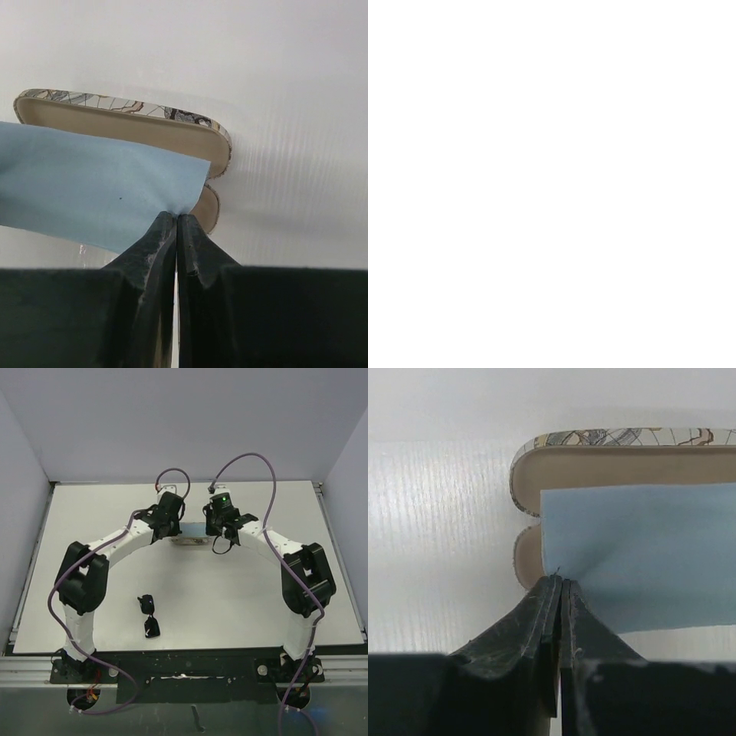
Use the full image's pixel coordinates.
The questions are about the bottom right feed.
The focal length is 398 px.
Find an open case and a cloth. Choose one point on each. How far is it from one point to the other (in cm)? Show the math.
Open case: pixel (651, 465), depth ≈ 20.1 cm
Cloth: pixel (702, 553), depth ≈ 16.0 cm
Offset across the image ≈ 4.5 cm
Depth offset = 20.1 - 16.0 = 4.1 cm
Straight-line distance = √(offset across the image² + depth offset²) = √(4.5² + 4.1²) = 6.1 cm
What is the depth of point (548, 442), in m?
0.182
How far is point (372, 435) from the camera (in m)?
0.221
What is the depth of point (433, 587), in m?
0.233
